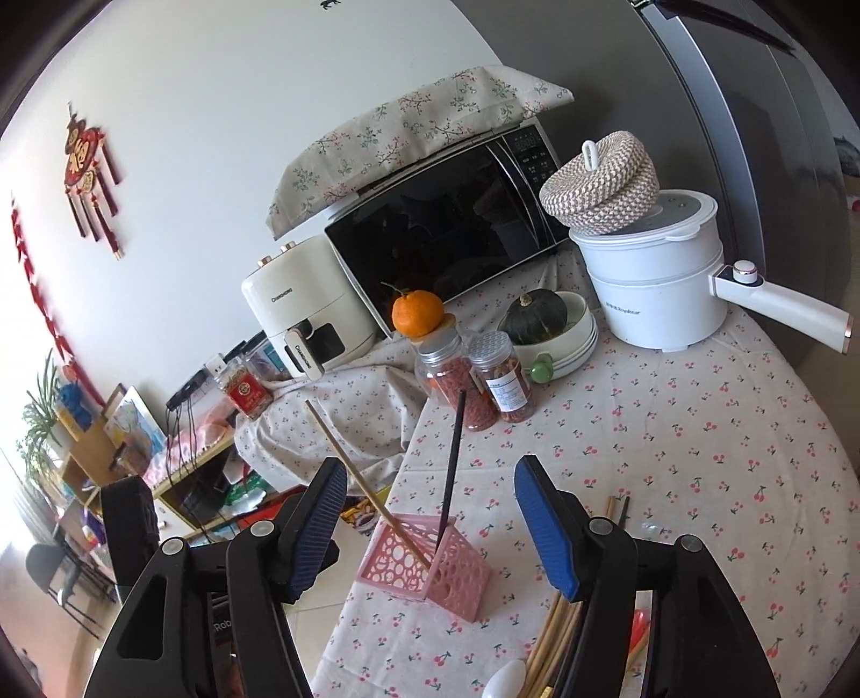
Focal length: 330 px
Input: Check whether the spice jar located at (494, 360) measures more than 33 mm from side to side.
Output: Yes.
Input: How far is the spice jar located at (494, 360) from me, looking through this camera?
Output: 401 mm.
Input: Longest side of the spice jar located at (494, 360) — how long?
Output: 131 mm.
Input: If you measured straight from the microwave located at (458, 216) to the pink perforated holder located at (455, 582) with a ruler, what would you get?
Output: 557 mm.
